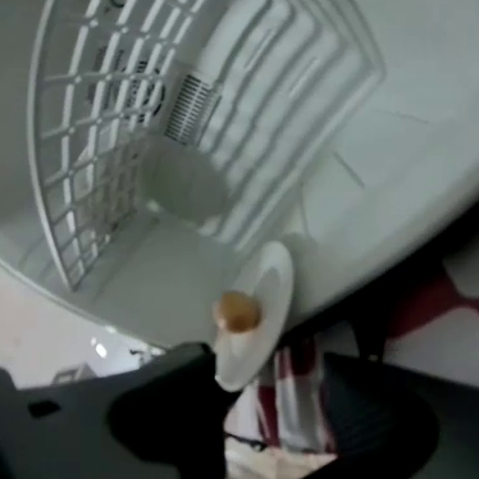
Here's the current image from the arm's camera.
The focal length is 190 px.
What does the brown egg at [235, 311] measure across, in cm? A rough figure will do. 4 cm.
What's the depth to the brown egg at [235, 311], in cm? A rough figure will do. 16 cm.
